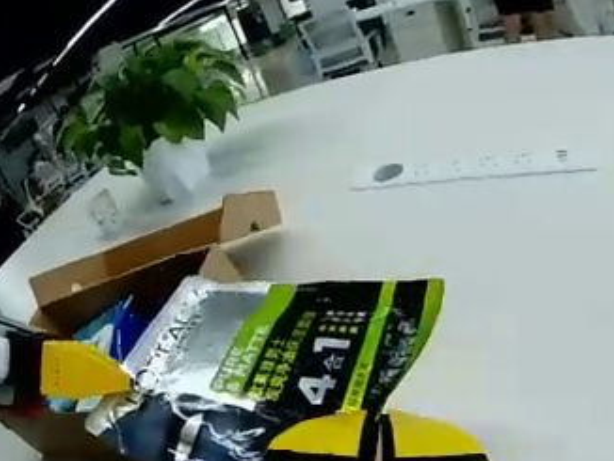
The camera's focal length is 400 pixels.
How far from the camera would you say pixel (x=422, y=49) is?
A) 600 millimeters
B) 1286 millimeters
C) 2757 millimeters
C)
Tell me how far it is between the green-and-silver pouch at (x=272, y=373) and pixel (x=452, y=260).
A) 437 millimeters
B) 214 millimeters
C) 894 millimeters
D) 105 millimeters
B)
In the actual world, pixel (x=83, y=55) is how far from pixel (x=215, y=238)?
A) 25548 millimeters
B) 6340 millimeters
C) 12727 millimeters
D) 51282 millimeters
B)
